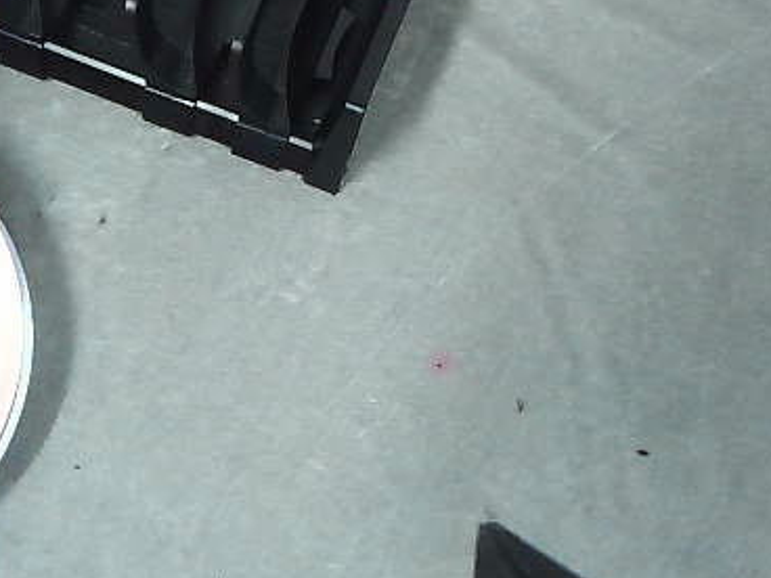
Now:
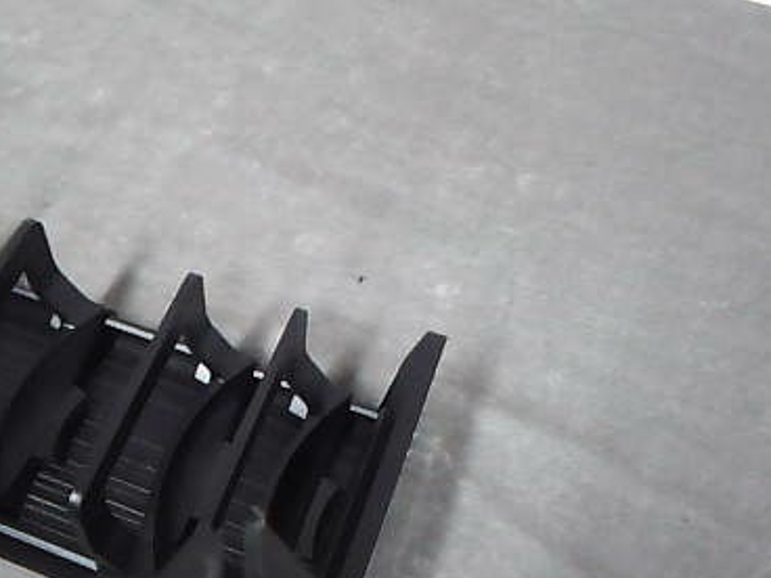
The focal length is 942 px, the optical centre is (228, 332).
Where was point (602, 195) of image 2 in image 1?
out of view
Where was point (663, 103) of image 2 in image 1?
out of view
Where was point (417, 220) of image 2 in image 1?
out of view
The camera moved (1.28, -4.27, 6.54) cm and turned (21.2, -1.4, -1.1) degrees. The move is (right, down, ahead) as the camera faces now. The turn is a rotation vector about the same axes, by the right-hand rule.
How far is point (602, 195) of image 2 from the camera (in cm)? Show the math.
Match in image 1: out of view, so can't triangulate
Depth by eye ≈ 48.2 cm
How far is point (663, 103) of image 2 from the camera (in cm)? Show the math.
Match in image 1: out of view, so can't triangulate
Depth by eye ≈ 51.9 cm
